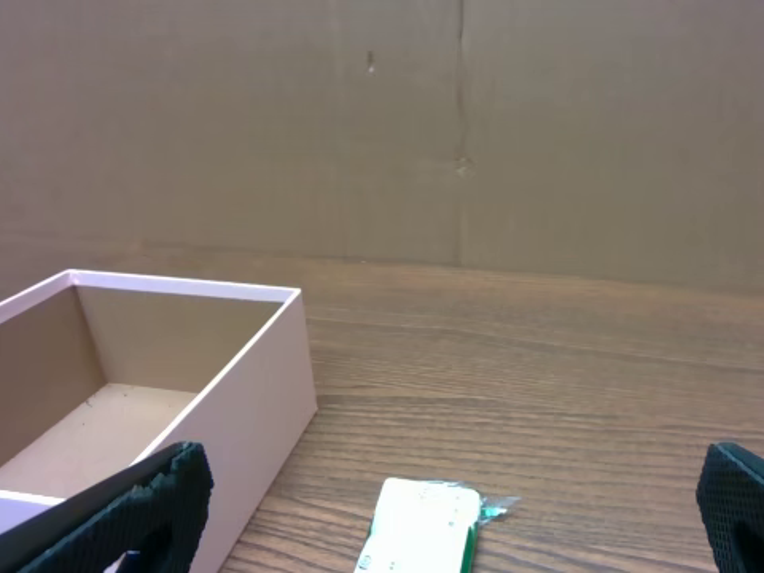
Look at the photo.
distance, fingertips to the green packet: 8.1 in.
